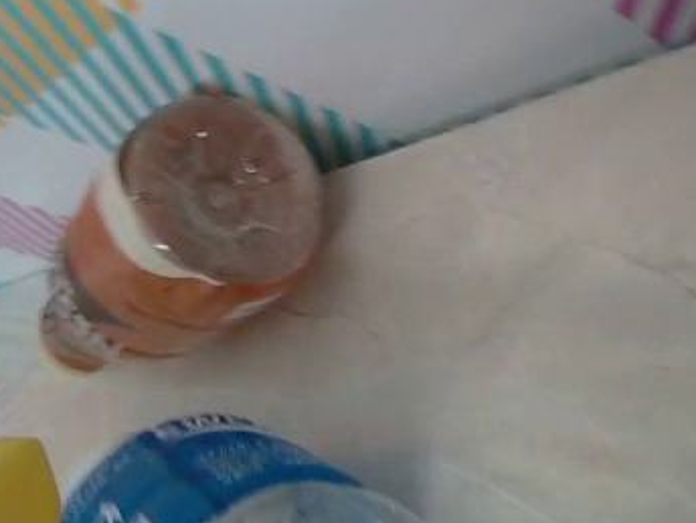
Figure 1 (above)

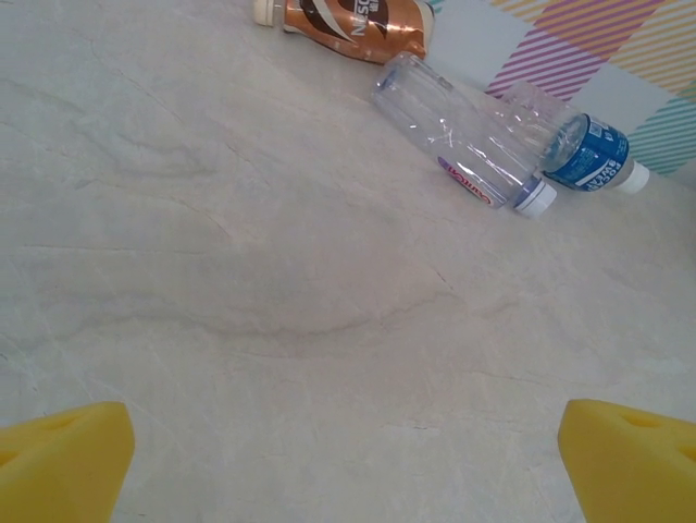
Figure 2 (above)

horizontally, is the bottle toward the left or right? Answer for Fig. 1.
Left.
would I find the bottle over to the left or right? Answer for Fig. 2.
Right.
